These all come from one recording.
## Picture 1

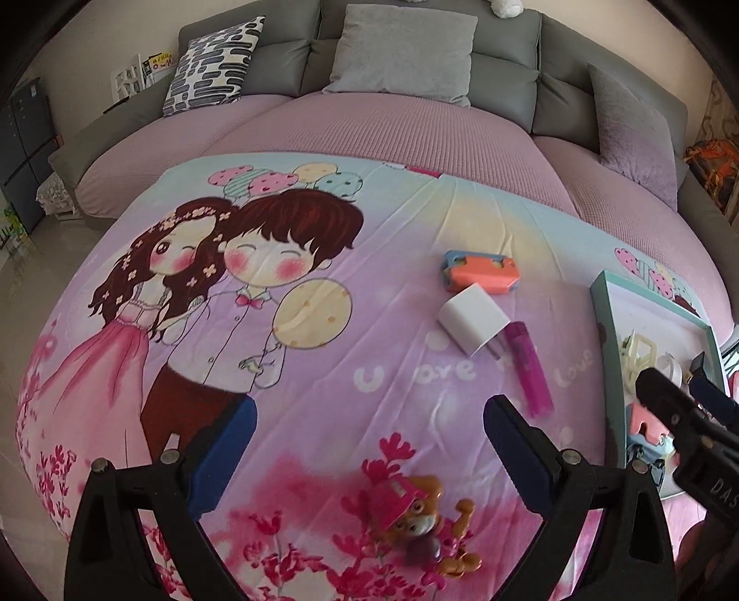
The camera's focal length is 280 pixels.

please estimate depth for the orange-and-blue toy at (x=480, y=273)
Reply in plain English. Depth: 22.3 centimeters.
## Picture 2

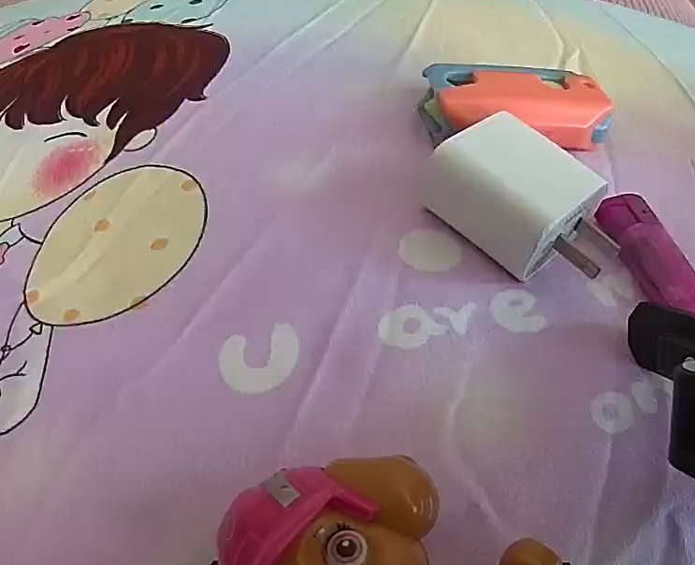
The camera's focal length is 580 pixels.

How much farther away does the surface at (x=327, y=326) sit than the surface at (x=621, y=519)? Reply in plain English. Depth difference is 3.5 centimeters.
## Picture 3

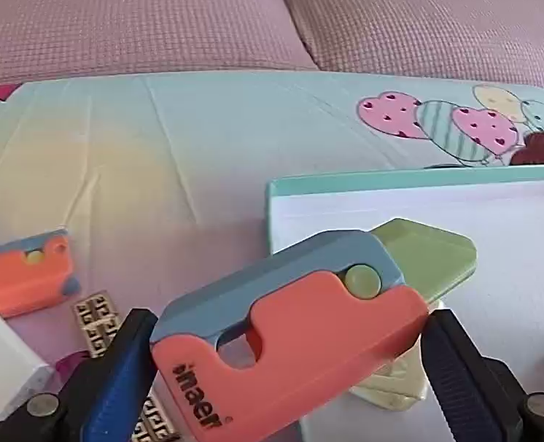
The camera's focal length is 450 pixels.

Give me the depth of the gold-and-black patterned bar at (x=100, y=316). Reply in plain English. The depth is 20.1 centimeters.
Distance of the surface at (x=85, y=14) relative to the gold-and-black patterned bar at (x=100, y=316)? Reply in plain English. Around 34.3 centimeters.
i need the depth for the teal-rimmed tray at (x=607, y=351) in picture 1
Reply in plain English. It's 19.2 centimeters away.
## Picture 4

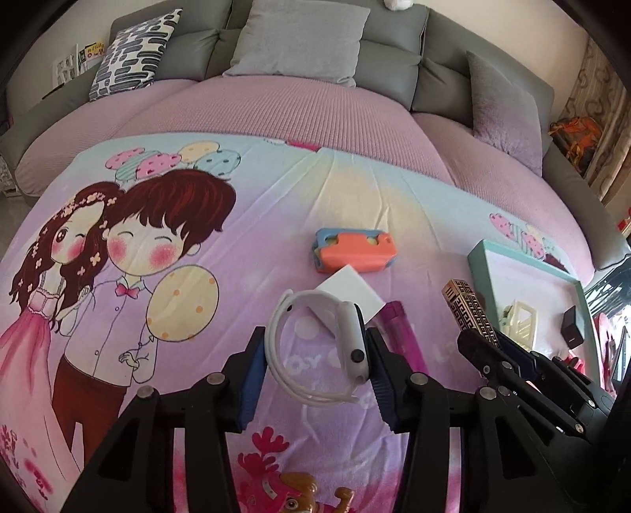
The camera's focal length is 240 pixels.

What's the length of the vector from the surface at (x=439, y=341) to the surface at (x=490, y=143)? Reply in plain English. About 77.9 centimeters apart.
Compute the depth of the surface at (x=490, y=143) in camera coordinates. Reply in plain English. 56.0 centimeters from the camera.
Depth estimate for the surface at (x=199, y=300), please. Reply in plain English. Maybe 17.0 centimeters.
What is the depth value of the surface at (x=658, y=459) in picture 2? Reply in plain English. About 12.7 centimeters.
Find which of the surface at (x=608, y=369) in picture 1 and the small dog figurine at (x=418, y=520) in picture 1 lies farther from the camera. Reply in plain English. The surface at (x=608, y=369) in picture 1 is the farther one.
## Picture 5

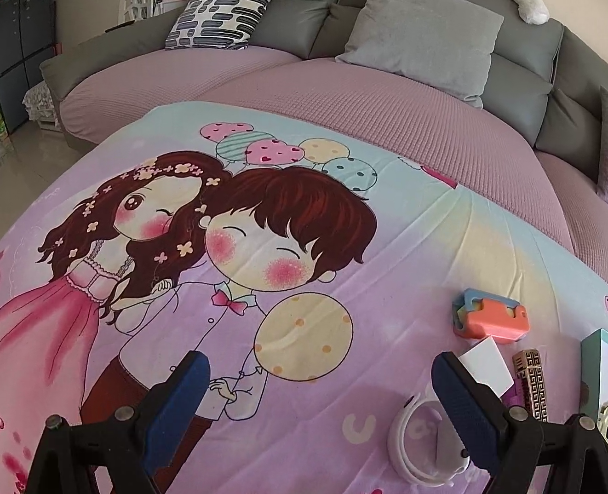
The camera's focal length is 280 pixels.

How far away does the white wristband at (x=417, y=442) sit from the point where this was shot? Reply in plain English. It's about 13.4 centimeters away.
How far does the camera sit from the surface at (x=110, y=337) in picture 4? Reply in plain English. Depth: 13.6 centimeters.
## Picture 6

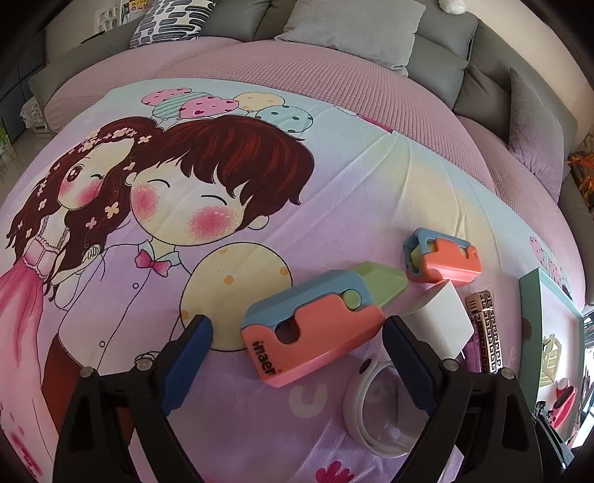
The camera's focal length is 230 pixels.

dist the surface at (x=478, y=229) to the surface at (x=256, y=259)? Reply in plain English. About 22.5 centimeters, straight-line.
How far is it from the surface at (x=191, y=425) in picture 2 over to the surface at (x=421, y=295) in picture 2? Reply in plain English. Straight line: 7.1 centimeters.
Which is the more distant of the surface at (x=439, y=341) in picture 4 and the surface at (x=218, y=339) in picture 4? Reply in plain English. I'd go with the surface at (x=439, y=341) in picture 4.
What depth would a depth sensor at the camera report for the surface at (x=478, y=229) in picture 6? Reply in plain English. 18.4 centimeters.
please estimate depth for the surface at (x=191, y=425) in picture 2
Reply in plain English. Looks like 13.3 centimeters.
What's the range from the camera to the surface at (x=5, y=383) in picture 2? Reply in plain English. About 14.2 centimeters from the camera.
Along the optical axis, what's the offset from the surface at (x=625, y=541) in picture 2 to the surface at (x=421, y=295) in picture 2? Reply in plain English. That's about 4.6 centimeters.
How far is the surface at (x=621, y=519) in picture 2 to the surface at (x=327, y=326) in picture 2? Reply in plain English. Straight line: 8.9 centimeters.
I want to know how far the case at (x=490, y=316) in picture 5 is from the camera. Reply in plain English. I'd say 17.2 centimeters.
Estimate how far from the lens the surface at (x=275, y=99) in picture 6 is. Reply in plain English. It's roughly 22.0 centimeters from the lens.
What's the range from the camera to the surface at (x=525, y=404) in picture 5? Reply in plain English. Estimated at 13.8 centimeters.
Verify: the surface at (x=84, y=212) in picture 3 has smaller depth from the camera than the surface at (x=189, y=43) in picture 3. yes
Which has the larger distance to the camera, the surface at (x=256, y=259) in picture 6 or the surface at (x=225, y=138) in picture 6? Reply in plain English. The farther one is the surface at (x=225, y=138) in picture 6.
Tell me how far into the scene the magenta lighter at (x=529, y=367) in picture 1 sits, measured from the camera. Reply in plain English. Maybe 19.3 centimeters.
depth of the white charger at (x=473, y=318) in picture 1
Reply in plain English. 19.6 centimeters or so.
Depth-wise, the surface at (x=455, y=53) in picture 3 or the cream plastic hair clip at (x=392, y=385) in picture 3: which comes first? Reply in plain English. The closer one is the cream plastic hair clip at (x=392, y=385) in picture 3.
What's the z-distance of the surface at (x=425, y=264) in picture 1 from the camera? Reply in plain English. About 24.9 centimeters.
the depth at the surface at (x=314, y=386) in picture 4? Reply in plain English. 15.2 centimeters or so.
